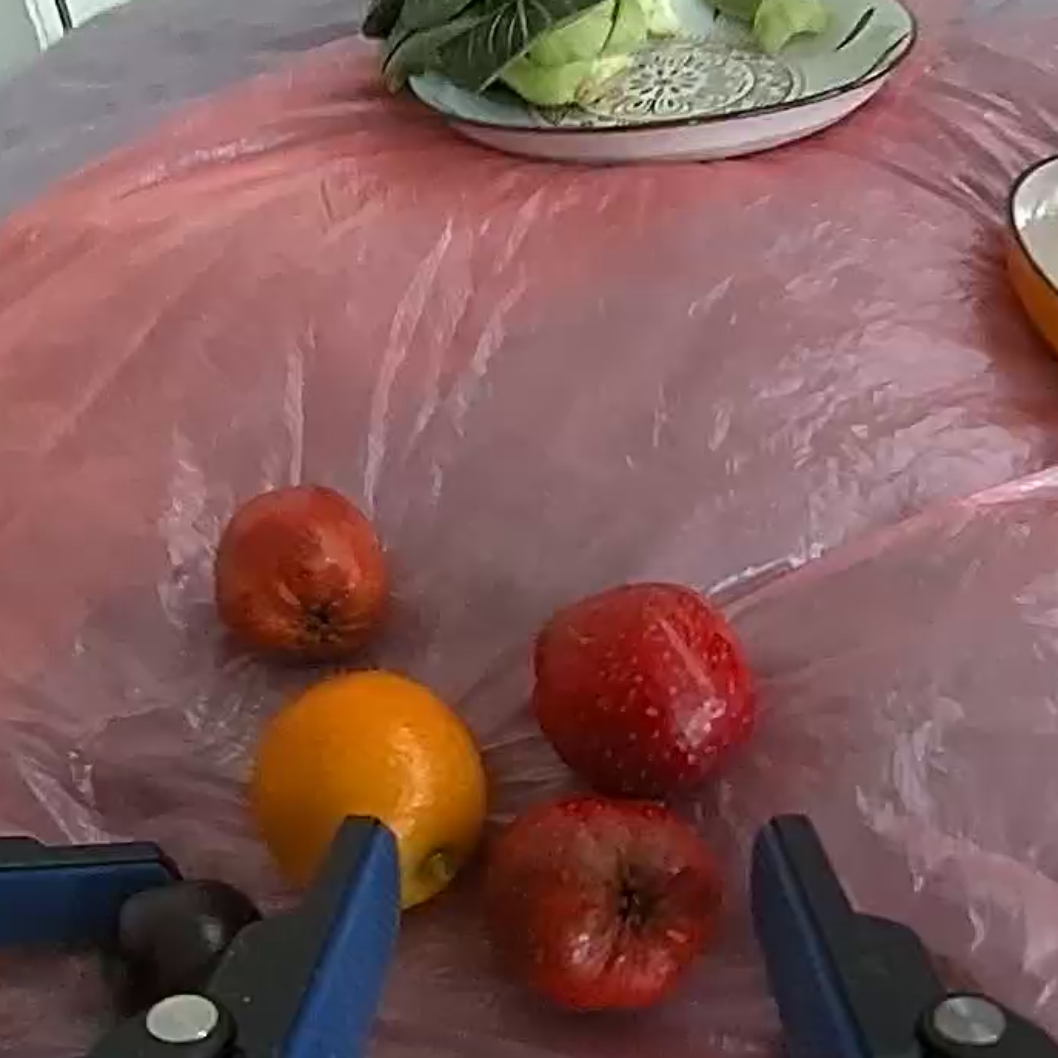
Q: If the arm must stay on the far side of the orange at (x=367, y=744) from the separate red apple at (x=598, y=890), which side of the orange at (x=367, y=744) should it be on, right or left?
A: Left.
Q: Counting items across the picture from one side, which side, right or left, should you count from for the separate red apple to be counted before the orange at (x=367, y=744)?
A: Right.
